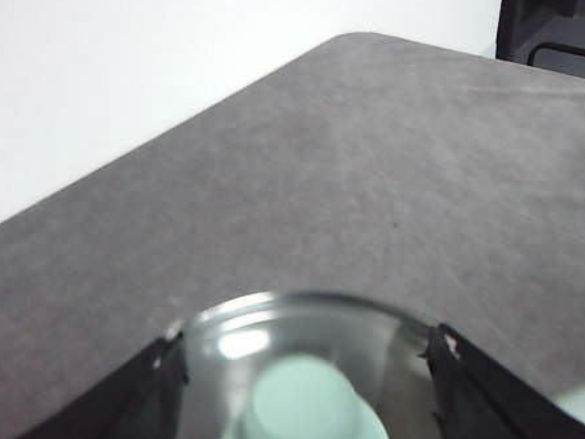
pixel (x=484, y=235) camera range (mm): 496
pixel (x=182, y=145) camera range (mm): 636
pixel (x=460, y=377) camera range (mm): 99
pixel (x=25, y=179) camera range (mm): 549
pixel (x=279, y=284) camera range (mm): 463
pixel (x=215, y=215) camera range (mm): 536
